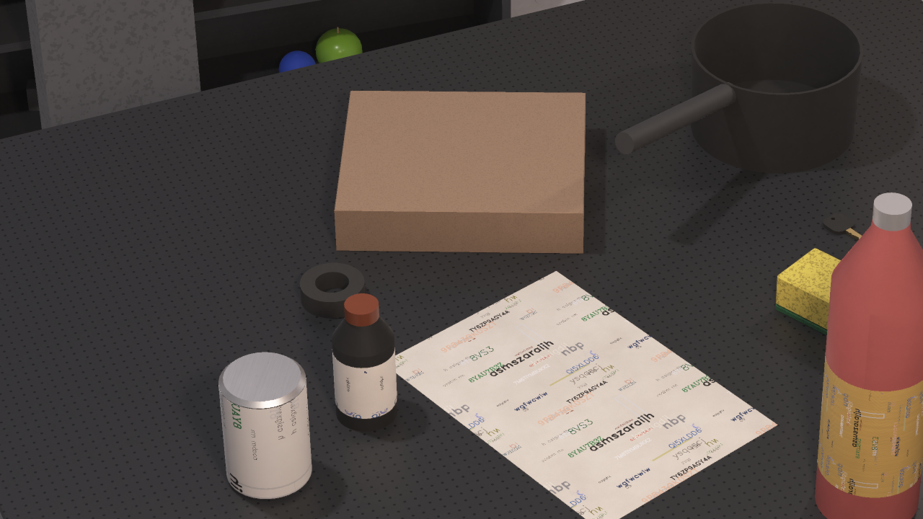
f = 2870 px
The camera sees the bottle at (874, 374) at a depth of 2.31 metres.
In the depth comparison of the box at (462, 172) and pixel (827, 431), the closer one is pixel (827, 431).
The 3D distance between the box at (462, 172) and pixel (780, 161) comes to 0.32 metres.
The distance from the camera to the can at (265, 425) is 2.41 metres.
